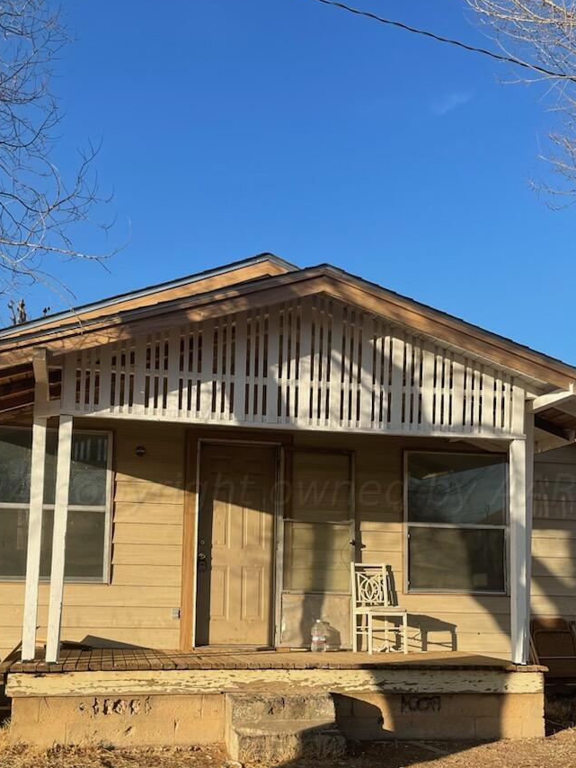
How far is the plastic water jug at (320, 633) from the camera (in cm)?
795.3
